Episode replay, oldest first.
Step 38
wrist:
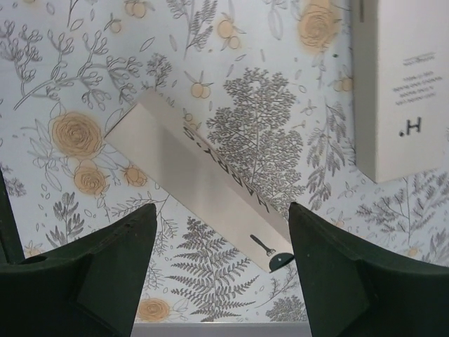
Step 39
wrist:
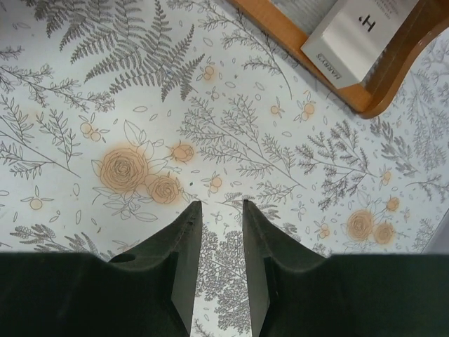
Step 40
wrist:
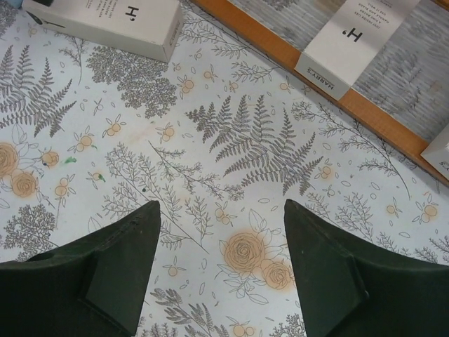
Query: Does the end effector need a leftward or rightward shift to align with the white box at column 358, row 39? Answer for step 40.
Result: Right.
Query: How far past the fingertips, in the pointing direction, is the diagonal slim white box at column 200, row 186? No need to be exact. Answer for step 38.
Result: 3 centimeters.
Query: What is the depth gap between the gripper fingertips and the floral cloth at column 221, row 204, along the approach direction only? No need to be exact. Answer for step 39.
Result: 7 centimeters.
